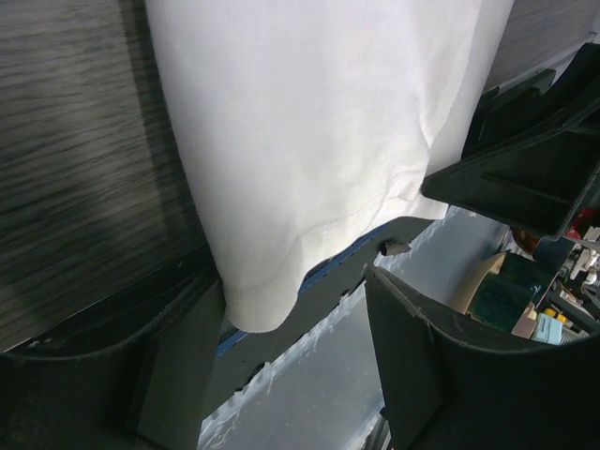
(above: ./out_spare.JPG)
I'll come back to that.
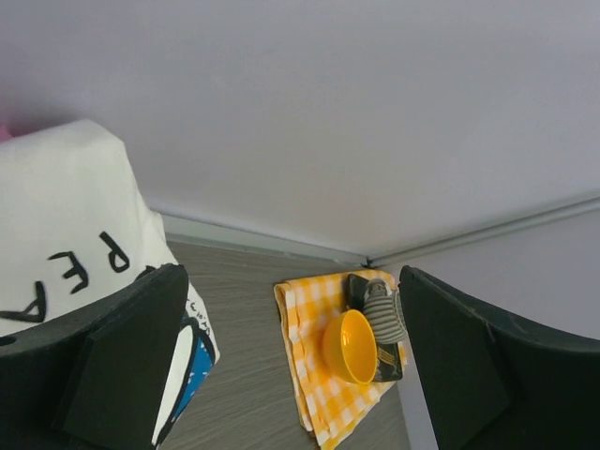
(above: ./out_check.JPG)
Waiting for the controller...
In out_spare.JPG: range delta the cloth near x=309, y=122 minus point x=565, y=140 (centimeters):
-6.8
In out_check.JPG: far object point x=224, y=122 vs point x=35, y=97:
point x=224, y=122
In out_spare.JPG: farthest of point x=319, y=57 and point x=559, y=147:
point x=559, y=147
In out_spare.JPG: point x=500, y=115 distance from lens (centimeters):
32.3
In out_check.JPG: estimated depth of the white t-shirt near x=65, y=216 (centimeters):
20.4
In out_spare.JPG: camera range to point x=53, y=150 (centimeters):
8.6
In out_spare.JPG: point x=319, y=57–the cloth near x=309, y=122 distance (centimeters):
2.2
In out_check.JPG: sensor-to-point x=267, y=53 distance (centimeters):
21.4
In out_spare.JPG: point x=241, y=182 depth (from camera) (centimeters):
11.4
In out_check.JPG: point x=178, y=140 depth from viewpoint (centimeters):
28.7
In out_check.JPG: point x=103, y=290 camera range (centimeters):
21.8
